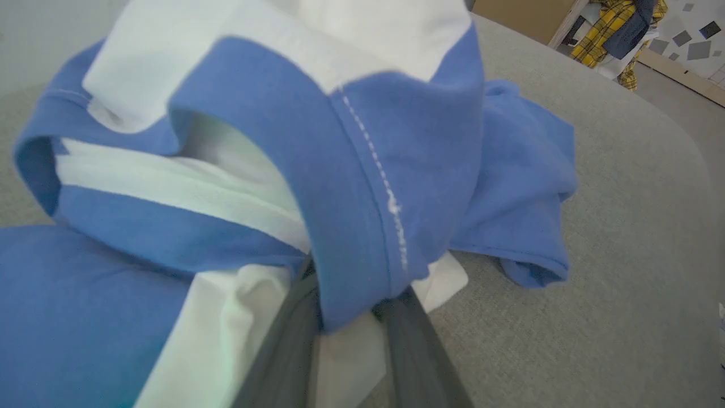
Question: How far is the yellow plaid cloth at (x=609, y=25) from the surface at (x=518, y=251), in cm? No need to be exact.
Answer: The real-world distance between the yellow plaid cloth at (x=609, y=25) and the surface at (x=518, y=251) is approximately 132 centimetres.

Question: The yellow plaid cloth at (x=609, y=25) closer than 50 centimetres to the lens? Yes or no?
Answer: No

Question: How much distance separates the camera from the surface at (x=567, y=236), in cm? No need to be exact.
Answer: From the viewpoint of this photo, the surface at (x=567, y=236) is 16 centimetres away.

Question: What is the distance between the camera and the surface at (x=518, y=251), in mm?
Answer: Measured from the camera, the surface at (x=518, y=251) is 107 millimetres away.

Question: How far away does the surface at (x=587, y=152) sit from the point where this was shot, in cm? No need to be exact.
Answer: Looking through the camera, the surface at (x=587, y=152) is about 22 centimetres away.

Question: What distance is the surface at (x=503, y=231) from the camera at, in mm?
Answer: The range from the camera to the surface at (x=503, y=231) is 111 millimetres.

